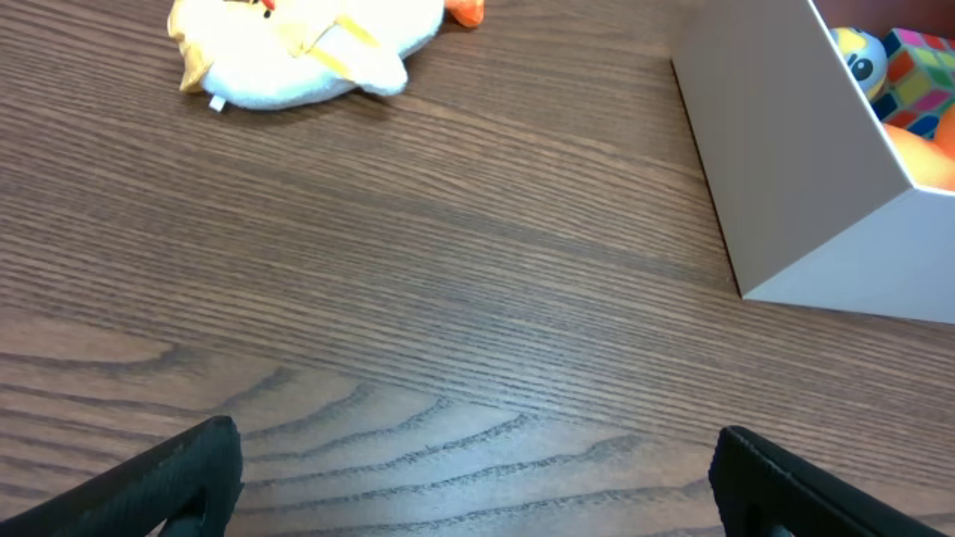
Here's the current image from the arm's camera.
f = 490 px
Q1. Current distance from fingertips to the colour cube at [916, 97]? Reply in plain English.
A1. The Euclidean distance from the gripper fingertips to the colour cube at [916, 97] is 36.6 cm.

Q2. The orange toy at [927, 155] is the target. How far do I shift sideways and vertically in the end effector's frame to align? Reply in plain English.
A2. To line the gripper up with the orange toy at [927, 155] in its own frame, it should move 21.5 cm right and 2.0 cm up.

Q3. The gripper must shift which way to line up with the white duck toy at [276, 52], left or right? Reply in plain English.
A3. For alignment with the white duck toy at [276, 52], the direction of travel is left.

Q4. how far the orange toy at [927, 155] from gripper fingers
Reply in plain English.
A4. The distance separating the orange toy at [927, 155] from the fingertips is 26.9 cm.

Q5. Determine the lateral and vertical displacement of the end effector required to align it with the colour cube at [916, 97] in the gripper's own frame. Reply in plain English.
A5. Aligning the claw with the colour cube at [916, 97] in the gripper's frame takes 27.0 cm right and 3.7 cm up.

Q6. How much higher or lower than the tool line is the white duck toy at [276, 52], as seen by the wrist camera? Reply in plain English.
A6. Measured in the wrist cam image, the white duck toy at [276, 52]'s vertical distance from the end effector's aim line is 6.5 cm up.

